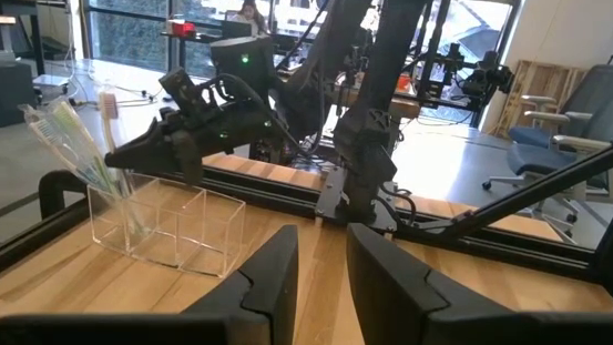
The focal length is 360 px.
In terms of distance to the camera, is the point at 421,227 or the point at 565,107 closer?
the point at 421,227

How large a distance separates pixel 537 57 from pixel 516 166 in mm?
2265

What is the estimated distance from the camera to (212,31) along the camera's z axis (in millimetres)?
3795

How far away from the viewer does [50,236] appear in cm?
43.4

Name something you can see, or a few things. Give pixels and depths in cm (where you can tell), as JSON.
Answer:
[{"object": "clear two-compartment holder", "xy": [171, 229]}, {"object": "black frame rail", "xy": [267, 194], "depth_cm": 60.5}]

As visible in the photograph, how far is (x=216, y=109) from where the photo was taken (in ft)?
1.418

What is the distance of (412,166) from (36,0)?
3887 mm

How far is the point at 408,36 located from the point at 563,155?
7.448 ft

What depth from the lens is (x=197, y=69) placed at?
4141mm

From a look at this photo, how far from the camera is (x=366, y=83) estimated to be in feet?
1.662

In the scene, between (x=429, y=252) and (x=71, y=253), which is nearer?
(x=71, y=253)

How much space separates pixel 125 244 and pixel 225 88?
0.232 metres

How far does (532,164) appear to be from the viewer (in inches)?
82.43

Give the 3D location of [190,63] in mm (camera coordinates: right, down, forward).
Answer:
(-1368, -1273, 4138)

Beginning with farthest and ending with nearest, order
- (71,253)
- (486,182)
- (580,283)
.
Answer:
(486,182) → (580,283) → (71,253)

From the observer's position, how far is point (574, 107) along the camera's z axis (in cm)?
262.5

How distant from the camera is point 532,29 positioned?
12.160 ft

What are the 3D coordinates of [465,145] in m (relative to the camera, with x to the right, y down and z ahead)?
(1.799, -0.304, 4.145)
